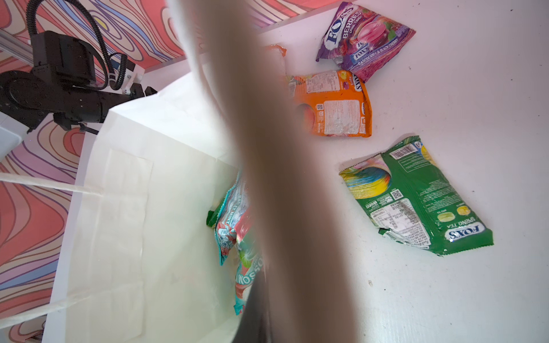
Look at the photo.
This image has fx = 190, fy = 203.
Which lateral direction should the green pouch @ <399, 186> be displaced in so that it is horizontally centred in the frame, the camera remaining stationary?
Left.
Which side of the frame must the orange pouch @ <330, 95> be shifted toward so it is in line with the gripper?
Left.
Which vertical direction in the frame gets the green pouch @ <399, 186> over to the orange pouch @ <330, 95>?
Up.
